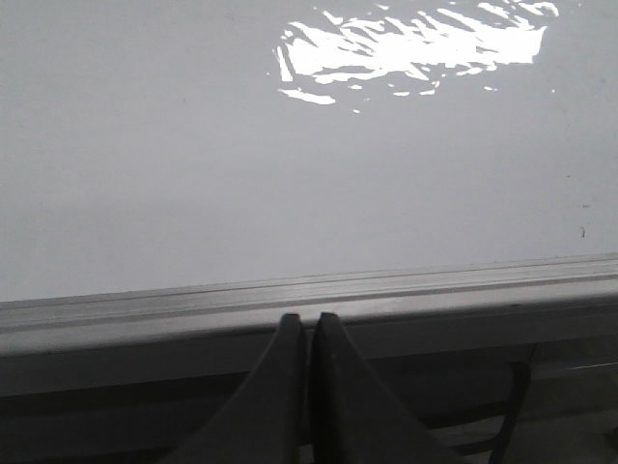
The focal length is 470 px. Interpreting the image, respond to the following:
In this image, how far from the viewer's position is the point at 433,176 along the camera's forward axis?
236mm

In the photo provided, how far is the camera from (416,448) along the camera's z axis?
64 millimetres

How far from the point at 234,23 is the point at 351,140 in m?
0.09

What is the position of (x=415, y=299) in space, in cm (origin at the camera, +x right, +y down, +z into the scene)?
(4.4, 3.6, 19.6)

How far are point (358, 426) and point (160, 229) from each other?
15.8 centimetres

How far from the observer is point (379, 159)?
23.5 cm

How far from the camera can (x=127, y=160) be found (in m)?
0.22

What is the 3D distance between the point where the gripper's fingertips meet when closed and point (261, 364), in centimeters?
3.1

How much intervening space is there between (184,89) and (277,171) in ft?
0.20

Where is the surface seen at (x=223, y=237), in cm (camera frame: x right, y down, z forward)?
(-3.8, 1.1, 21.0)

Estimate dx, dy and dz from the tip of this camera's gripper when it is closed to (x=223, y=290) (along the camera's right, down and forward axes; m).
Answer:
(-0.036, -0.001, 0.083)

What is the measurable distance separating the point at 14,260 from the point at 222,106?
11.0 centimetres

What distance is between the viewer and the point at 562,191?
0.24 m

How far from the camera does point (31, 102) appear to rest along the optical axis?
219mm

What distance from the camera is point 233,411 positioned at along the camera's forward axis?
0.07m

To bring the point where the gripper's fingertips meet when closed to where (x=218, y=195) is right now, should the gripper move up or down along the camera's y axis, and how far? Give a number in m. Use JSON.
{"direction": "up", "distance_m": 0.041}

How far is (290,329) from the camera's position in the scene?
10.1cm

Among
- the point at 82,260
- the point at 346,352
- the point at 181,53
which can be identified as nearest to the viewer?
the point at 346,352

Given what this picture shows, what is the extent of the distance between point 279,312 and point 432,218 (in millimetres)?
88

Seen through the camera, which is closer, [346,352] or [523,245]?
[346,352]

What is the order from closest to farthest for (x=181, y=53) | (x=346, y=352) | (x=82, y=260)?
1. (x=346, y=352)
2. (x=82, y=260)
3. (x=181, y=53)

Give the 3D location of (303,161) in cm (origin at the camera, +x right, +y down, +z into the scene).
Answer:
(-0.3, -2.4, 22.8)

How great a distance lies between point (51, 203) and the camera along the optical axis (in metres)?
0.20

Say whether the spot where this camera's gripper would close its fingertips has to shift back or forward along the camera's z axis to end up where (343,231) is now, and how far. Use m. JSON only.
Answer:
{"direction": "forward", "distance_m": 0.097}

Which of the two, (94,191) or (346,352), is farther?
(94,191)

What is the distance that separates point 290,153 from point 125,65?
0.295ft
